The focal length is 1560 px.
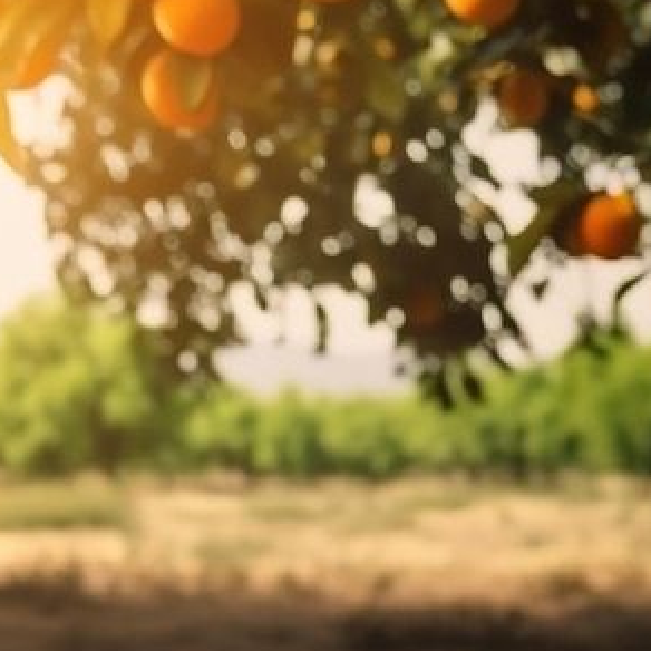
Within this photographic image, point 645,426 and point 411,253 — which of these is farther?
point 645,426

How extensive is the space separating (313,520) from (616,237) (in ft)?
27.9

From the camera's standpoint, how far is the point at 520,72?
6.51ft

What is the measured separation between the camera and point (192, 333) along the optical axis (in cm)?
437

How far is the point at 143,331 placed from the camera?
183 inches

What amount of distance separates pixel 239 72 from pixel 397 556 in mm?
8634

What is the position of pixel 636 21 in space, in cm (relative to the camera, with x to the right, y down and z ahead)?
(75, -73, 390)

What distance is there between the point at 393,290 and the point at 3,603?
20.6 feet

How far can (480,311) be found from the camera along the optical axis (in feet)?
11.8

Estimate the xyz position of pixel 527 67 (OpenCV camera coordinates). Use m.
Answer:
(0.25, -0.32, 2.00)

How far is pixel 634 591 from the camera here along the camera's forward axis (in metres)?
9.33

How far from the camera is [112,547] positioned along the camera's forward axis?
32.6 feet

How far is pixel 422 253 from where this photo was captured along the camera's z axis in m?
3.56

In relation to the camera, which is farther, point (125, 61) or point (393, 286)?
point (393, 286)

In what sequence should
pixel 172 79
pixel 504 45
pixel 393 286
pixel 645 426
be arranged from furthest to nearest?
pixel 645 426 > pixel 393 286 > pixel 504 45 > pixel 172 79

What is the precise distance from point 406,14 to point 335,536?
749 cm

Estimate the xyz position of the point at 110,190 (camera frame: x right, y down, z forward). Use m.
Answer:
(-0.55, -0.34, 3.97)

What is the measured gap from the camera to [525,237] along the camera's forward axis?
1.64 metres

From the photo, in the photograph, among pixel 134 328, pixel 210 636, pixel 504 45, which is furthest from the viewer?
pixel 210 636

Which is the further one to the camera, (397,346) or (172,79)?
(397,346)

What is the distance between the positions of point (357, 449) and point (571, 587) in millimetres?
1733

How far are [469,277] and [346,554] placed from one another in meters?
6.58

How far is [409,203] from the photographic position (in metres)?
3.66
